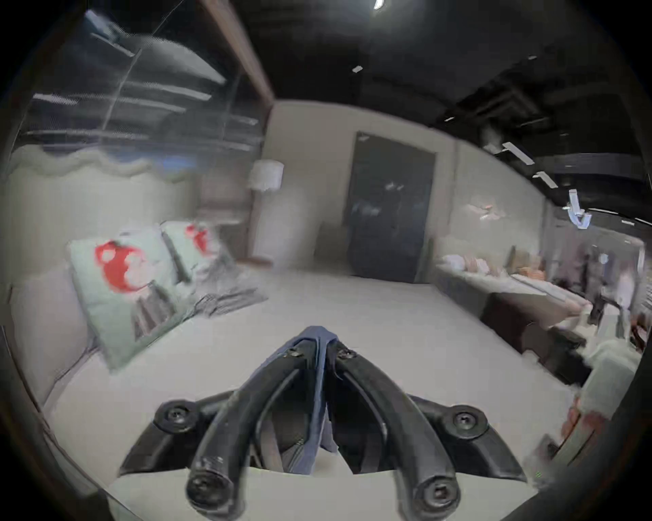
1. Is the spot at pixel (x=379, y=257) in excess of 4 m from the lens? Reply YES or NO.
NO
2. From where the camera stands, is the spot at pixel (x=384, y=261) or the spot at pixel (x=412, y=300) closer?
the spot at pixel (x=412, y=300)
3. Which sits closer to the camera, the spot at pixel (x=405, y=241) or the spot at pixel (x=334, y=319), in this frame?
the spot at pixel (x=334, y=319)
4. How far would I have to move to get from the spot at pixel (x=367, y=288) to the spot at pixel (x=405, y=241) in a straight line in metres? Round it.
2.1 m
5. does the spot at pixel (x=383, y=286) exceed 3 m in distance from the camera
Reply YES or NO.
NO
